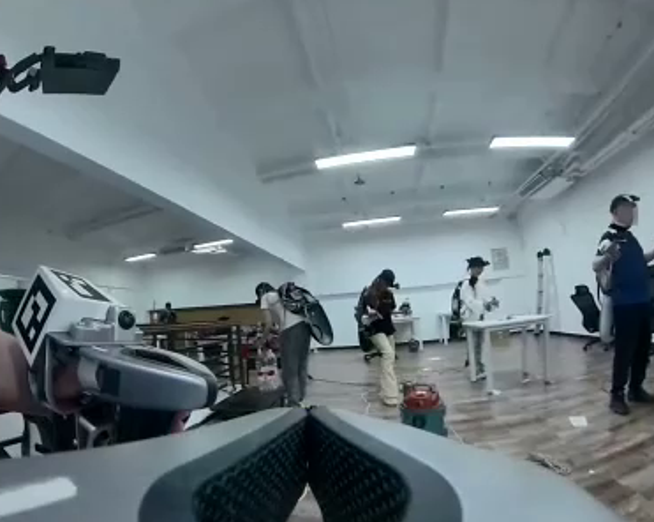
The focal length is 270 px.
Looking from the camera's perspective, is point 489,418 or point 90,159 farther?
point 489,418

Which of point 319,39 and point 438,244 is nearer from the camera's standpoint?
point 319,39

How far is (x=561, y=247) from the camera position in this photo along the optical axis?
4385mm

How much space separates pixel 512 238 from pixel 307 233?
4.87 metres

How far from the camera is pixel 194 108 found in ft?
9.08

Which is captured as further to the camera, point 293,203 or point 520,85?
point 293,203

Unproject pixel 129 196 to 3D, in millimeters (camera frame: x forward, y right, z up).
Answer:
(4375, -3773, 1306)

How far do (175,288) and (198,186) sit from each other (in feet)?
14.42

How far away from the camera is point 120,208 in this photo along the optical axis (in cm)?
477.6

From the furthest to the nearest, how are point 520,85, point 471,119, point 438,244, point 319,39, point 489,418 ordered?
point 438,244, point 471,119, point 520,85, point 319,39, point 489,418

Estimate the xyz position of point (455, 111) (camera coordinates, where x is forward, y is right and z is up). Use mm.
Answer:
(3450, 1858, 2166)

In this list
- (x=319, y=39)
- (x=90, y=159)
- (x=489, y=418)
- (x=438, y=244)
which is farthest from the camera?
(x=438, y=244)

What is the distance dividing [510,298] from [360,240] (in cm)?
375.3

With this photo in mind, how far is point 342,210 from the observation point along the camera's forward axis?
5.79 meters

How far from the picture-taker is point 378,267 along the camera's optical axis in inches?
234.60

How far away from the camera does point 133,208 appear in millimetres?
4826

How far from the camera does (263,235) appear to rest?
14.627ft

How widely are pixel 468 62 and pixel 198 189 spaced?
3494 mm

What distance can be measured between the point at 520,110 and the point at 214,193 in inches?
176.33

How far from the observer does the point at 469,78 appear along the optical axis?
112.29 inches

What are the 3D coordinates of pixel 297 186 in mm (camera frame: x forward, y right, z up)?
(4922, -553, 1410)

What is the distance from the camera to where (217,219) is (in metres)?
3.13

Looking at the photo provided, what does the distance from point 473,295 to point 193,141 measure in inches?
154.56
